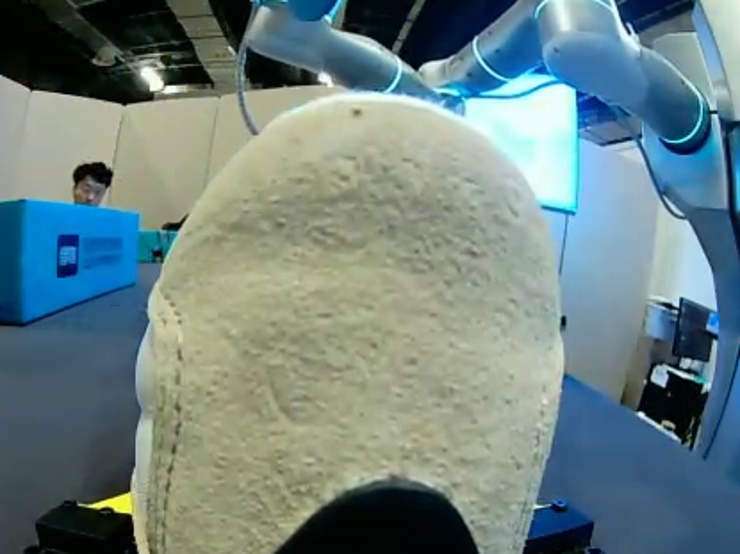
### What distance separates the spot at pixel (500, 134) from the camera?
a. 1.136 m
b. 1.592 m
b

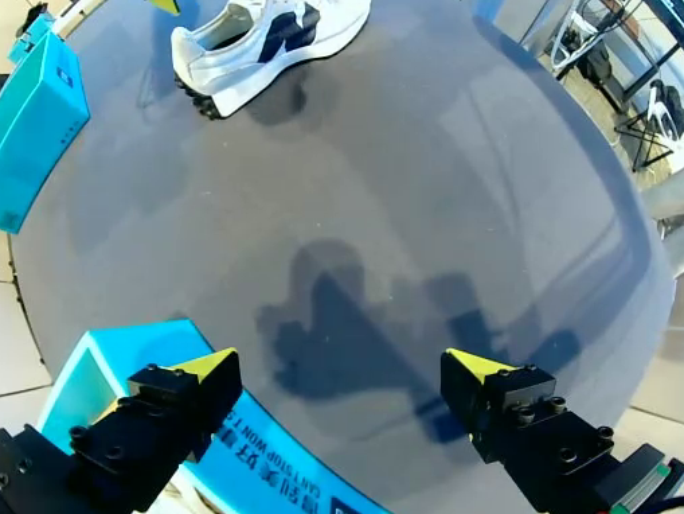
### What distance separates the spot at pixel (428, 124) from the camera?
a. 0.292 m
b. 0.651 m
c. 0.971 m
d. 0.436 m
a

